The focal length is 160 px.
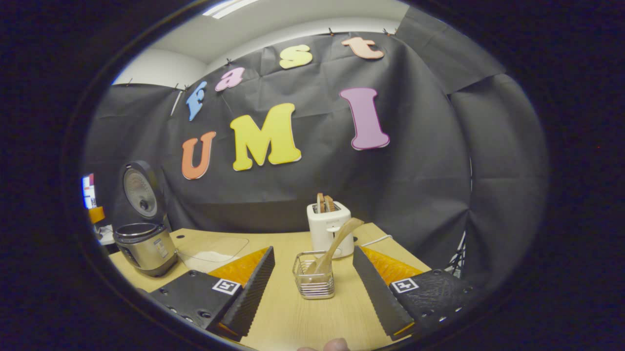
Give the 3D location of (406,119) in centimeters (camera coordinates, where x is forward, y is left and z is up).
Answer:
(53.6, -41.4, 34.5)

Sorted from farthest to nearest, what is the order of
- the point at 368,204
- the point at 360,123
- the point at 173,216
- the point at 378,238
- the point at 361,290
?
the point at 173,216
the point at 368,204
the point at 360,123
the point at 378,238
the point at 361,290

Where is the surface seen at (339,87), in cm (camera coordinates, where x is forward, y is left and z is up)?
(58.7, -13.5, 52.8)

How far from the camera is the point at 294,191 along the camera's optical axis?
0.677m

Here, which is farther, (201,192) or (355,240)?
(201,192)

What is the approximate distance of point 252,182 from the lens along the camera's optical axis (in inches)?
28.04

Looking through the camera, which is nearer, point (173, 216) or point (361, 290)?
point (361, 290)

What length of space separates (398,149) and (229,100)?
94.5 cm

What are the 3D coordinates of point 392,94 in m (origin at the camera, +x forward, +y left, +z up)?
(0.528, -0.373, 0.487)

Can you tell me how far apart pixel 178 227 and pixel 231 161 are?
2.635 ft

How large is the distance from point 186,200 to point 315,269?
98.6cm

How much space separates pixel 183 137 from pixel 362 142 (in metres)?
1.150

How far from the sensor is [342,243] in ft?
1.374

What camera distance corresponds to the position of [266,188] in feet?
2.298

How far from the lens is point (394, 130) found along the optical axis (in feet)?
1.825

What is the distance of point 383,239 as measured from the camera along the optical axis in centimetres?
47.9

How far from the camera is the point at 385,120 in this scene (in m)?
0.553

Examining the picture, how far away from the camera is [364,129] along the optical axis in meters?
0.567

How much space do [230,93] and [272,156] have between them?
60.0cm

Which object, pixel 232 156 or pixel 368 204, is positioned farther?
pixel 232 156

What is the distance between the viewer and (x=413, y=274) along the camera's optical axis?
0.269 ft

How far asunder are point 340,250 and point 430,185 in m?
0.483

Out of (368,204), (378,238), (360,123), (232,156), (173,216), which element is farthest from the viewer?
(173,216)
